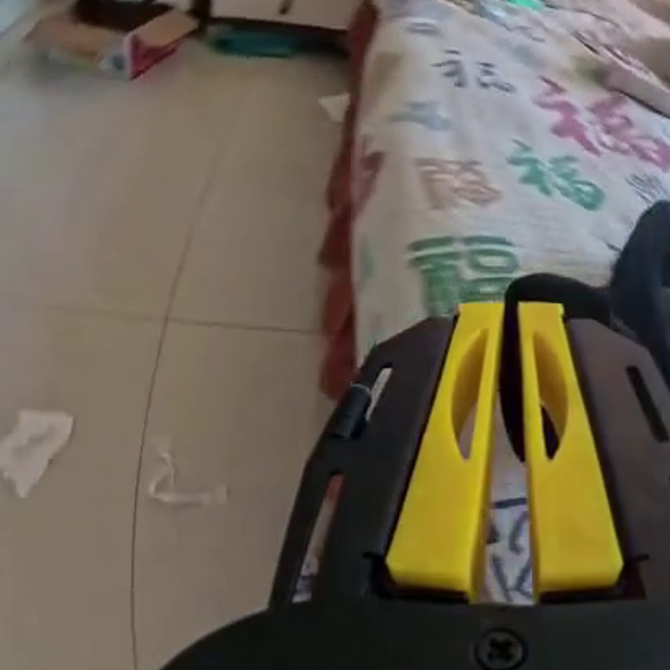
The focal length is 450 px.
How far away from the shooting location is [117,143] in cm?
106.4

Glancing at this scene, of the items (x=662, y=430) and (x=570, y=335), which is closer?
(x=662, y=430)

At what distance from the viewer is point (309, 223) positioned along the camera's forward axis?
979mm

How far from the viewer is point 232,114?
1.171m

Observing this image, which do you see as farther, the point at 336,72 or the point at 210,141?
the point at 336,72

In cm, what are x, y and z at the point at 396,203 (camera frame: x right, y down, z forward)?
(5.1, -11.7, 39.5)

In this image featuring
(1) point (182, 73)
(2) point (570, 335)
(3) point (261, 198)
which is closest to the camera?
(2) point (570, 335)

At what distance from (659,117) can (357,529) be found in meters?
0.804

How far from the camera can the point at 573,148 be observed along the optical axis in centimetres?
45.9

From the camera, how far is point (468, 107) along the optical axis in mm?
479

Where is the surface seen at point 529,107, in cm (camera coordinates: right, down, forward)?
(23.6, -29.9, 50.3)

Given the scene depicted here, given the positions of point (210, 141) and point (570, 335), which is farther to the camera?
point (210, 141)

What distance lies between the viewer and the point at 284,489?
0.688m

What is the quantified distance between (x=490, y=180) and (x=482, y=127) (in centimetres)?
10.6

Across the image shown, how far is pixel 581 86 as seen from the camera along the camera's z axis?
0.574 meters

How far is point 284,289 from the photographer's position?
88.3 cm

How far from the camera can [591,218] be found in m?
0.377

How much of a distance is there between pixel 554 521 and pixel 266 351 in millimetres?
764

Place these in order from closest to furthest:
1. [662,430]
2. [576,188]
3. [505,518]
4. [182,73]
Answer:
1. [662,430]
2. [505,518]
3. [576,188]
4. [182,73]

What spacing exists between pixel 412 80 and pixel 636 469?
1.859 ft

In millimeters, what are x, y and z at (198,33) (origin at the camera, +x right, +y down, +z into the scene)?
(-548, -974, 1366)

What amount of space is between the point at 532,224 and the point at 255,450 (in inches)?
21.20

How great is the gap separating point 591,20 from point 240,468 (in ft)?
4.183
